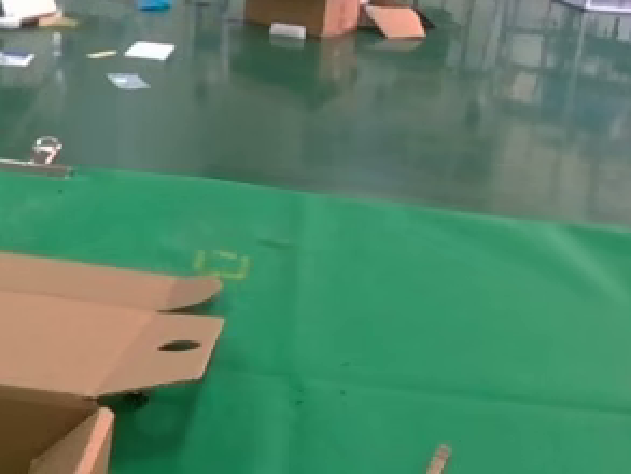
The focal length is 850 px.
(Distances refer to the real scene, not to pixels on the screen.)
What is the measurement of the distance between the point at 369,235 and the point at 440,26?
410.9cm

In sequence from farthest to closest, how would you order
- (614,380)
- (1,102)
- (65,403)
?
(1,102) → (614,380) → (65,403)

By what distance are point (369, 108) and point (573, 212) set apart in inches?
38.27

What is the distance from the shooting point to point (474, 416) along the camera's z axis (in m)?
0.50

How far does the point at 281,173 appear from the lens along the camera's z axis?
285.0 cm

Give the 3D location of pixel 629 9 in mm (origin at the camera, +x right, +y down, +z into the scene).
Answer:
(1927, -1402, 5256)

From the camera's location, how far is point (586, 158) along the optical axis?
3.29 metres

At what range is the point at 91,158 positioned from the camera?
2.75 m

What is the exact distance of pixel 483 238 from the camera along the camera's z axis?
711mm

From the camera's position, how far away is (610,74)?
13.803ft

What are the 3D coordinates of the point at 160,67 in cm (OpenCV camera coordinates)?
(-66.9, -72.9, 357.8)

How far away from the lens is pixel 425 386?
523 millimetres

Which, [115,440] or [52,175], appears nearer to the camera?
[115,440]

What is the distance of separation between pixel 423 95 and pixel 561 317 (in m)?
3.15

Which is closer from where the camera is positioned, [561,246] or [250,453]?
[250,453]

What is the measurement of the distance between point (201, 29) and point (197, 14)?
25.9cm

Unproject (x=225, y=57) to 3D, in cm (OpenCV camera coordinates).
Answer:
(-41.2, -81.7, 378.7)

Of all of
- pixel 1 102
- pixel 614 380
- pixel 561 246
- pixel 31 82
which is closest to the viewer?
pixel 614 380

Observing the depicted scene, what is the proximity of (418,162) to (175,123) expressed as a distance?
2.941ft

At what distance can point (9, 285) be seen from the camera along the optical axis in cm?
56.1

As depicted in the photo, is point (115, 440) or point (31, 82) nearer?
point (115, 440)

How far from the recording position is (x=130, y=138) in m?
2.91

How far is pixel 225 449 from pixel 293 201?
321mm
